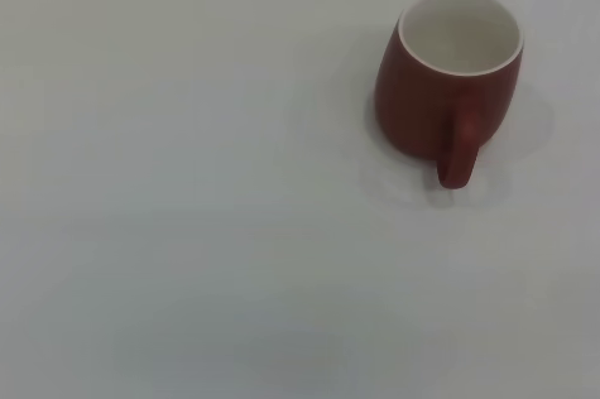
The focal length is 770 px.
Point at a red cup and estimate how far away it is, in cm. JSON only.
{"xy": [451, 75], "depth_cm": 49.6}
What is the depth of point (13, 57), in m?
0.62
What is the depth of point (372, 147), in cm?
57.3
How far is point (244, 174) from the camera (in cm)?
56.5
